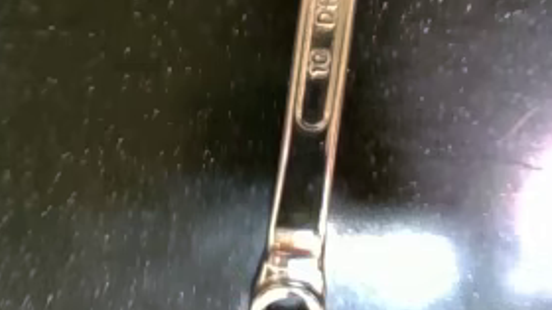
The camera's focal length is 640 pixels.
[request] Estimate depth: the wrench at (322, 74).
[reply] ~0.152m.
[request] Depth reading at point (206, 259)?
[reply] ~0.169m.
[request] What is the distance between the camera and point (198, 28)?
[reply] ~0.156m.
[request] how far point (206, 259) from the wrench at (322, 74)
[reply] ~0.058m.
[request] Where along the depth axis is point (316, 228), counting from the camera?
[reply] ~0.159m.
